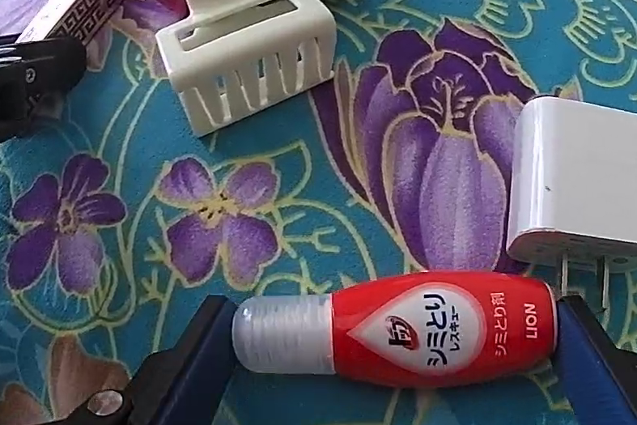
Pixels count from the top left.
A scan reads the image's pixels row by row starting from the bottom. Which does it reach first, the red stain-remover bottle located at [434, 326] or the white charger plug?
The red stain-remover bottle
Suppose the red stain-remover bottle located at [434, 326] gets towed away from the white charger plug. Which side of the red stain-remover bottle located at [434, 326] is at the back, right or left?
Right
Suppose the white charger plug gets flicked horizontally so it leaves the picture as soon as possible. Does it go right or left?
Right
